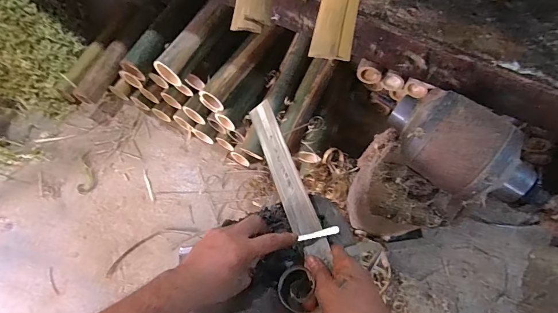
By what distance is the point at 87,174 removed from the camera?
3.316ft

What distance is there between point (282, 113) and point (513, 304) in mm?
796

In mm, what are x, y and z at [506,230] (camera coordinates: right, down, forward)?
(647, 212, 945)

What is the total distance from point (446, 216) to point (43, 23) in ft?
4.148

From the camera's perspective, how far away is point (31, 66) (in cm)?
103.6

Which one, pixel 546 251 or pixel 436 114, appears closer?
pixel 436 114

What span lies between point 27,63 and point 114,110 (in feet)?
0.921

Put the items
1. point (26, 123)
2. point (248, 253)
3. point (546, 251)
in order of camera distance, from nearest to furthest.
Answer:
1. point (248, 253)
2. point (546, 251)
3. point (26, 123)

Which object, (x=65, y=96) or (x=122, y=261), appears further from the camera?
(x=65, y=96)

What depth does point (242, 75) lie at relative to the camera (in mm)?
892

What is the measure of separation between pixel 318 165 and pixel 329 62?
0.288 m

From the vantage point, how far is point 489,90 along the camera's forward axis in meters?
0.592

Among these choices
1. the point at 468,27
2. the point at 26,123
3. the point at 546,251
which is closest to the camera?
the point at 468,27

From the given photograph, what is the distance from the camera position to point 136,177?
1.010 metres

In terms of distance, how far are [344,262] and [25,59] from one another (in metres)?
1.155

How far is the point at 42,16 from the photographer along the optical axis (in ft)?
3.466

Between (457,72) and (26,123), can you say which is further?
(26,123)

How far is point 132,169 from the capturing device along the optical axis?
3.346ft

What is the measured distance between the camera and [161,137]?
1.068m

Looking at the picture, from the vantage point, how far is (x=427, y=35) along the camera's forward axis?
564 mm

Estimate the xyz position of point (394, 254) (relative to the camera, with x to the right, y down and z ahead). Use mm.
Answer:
(321, 275, 927)

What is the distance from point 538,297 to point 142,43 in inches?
48.99

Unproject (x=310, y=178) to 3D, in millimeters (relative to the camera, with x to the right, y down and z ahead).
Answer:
(89, 63, 947)
